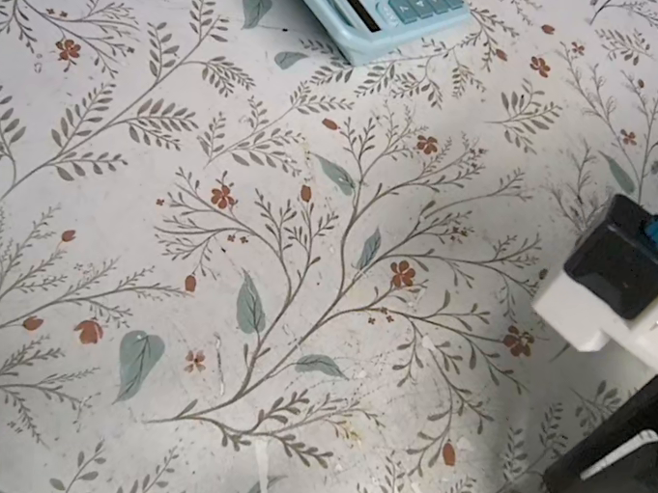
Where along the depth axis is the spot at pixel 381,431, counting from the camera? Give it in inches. 12.6 in.
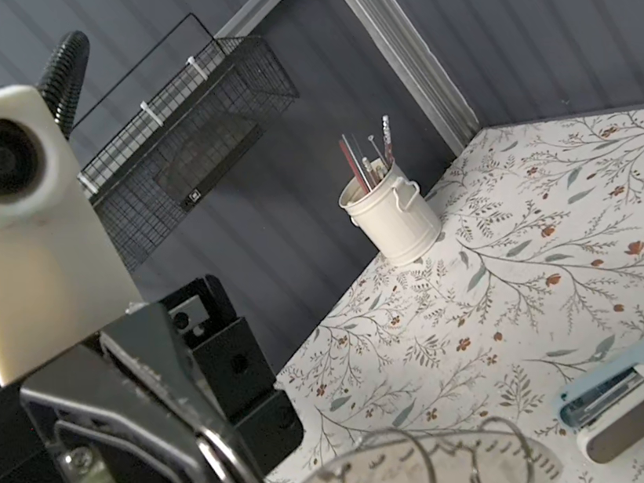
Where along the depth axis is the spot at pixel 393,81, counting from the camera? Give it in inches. 35.1 in.
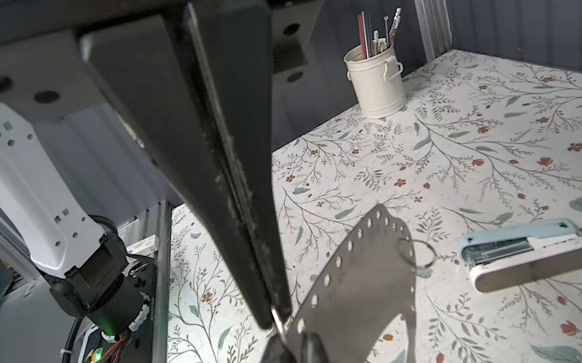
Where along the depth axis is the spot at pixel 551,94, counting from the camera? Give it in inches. 20.0 in.
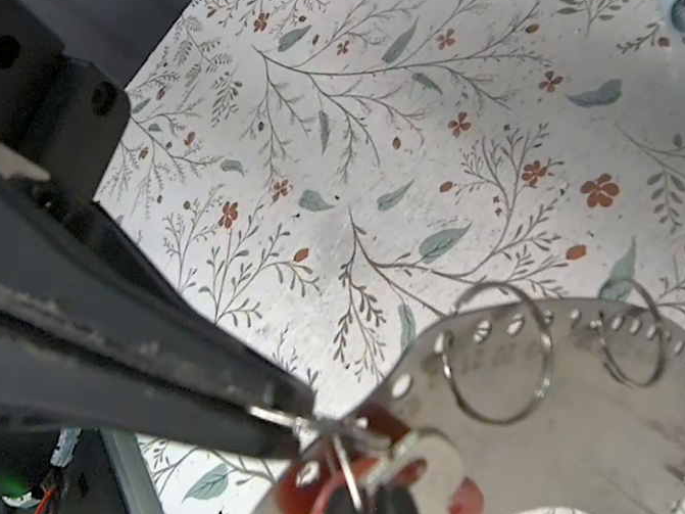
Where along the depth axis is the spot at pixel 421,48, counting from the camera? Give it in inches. 16.4 in.
